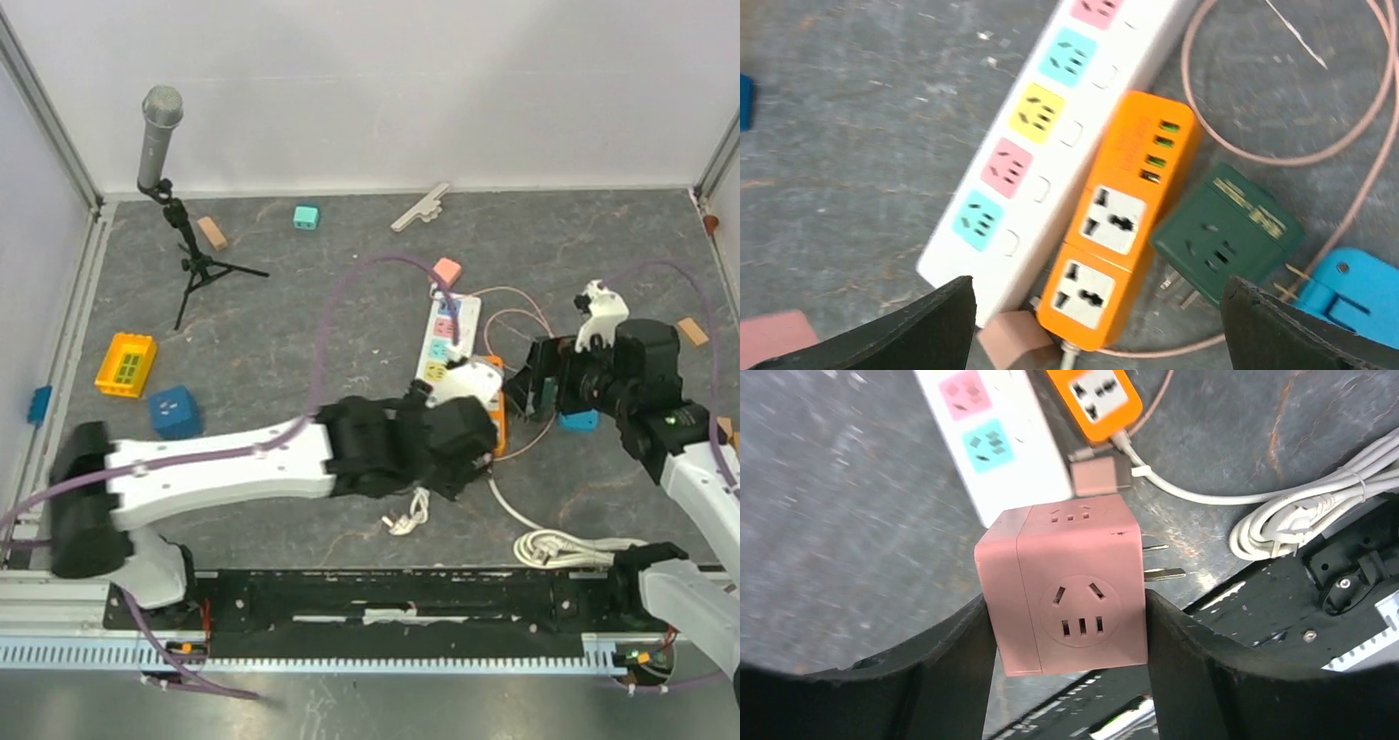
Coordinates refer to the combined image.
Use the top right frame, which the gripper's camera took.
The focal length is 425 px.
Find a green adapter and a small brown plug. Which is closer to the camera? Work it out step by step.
Green adapter: pixel (1226, 230), depth: about 20.7 cm
Small brown plug: pixel (1017, 343), depth: about 26.5 cm
Comparison: 20.7 < 26.5
Closer to the camera: green adapter
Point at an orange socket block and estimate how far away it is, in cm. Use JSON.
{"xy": [1119, 220], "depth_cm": 25.5}
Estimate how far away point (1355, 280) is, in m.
0.221
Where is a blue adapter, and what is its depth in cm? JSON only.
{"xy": [1367, 299], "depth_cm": 21.8}
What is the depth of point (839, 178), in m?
0.394
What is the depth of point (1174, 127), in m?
0.251
